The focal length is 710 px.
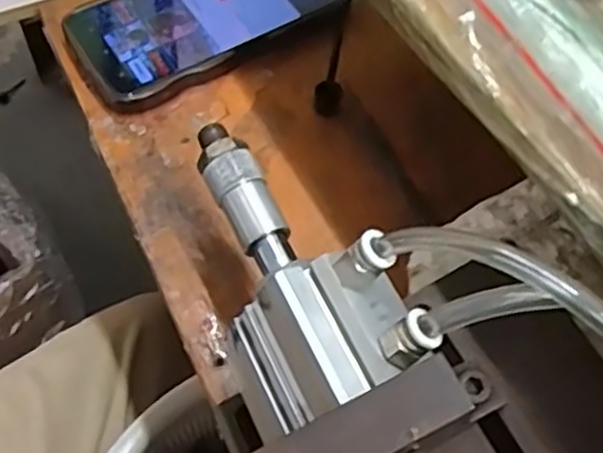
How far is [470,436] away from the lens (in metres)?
0.283

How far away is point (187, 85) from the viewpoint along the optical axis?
398mm

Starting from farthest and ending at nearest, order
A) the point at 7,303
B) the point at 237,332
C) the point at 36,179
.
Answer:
1. the point at 36,179
2. the point at 7,303
3. the point at 237,332

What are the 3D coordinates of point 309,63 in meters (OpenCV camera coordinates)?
(0.004, -0.095, 0.409)

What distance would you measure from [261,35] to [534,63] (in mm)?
209

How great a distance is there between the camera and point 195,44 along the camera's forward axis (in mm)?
401

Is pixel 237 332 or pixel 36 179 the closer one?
pixel 237 332

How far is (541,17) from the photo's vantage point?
241mm

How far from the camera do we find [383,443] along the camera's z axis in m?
0.219

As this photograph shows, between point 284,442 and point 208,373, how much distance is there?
0.361ft

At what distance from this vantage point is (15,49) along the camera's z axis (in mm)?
1310

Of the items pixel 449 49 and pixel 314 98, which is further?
pixel 314 98

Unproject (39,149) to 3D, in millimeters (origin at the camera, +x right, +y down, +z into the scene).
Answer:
(-483, -141, 1265)

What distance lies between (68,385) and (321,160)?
0.253 m

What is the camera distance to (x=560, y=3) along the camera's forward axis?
0.249 metres

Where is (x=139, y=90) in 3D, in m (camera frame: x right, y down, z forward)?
(-0.090, -0.076, 0.385)

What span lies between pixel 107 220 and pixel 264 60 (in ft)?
3.433

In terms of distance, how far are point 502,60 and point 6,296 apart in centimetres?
49.6

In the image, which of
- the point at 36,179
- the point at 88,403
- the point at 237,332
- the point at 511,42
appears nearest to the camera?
the point at 511,42

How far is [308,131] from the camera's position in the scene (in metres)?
0.393

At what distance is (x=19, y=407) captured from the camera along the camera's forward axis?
19.07 inches

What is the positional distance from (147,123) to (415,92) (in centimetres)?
15.9
